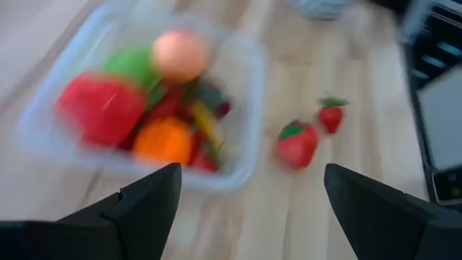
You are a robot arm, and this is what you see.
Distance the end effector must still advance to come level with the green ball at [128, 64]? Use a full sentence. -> Only counting the approach direction, the green ball at [128, 64] is forward of the fingertip plane by 129 millimeters.
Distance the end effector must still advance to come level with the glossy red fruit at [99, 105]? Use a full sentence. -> Only counting the approach direction, the glossy red fruit at [99, 105] is forward of the fingertip plane by 73 millimeters.
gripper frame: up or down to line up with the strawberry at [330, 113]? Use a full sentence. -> In the gripper's own frame, pointing straight at the strawberry at [330, 113] requires the gripper to move down.
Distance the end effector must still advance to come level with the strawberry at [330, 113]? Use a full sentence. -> Only counting the approach direction, the strawberry at [330, 113] is forward of the fingertip plane by 189 millimeters.
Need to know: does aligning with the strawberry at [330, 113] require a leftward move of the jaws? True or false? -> False.
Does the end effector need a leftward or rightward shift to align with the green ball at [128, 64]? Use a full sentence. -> Relative to my fingers, the green ball at [128, 64] is on my left.
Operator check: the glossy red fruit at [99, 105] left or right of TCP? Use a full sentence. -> In this image, the glossy red fruit at [99, 105] sits on the gripper's left.
